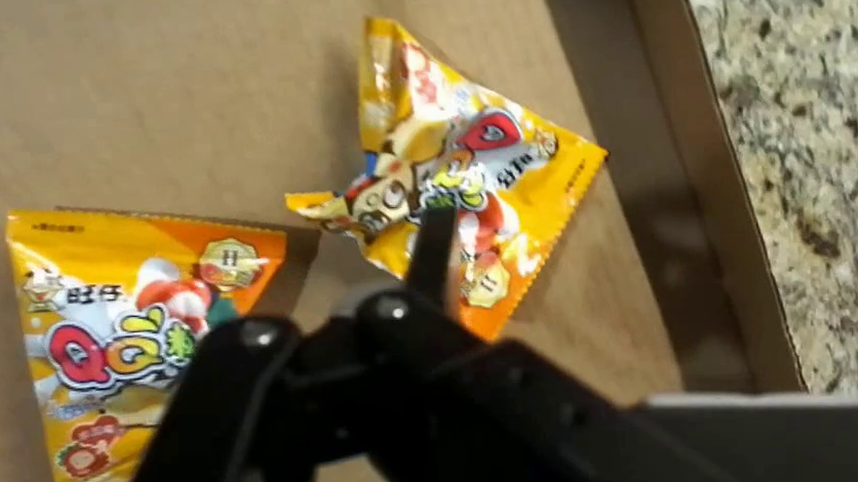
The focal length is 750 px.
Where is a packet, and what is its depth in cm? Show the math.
Position in the image: (466, 153)
Endpoints: (359, 131), (551, 248)
Apparent span = √((551 − 359)² + (248 − 131)²) = 225 px
Real span ≈ 8.6 cm
Depth = focal length × real span / apparent span = 750 × 8.6 / 225 = 28.7 cm
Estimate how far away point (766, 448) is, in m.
0.09
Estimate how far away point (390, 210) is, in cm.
26.7
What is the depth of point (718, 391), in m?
0.35
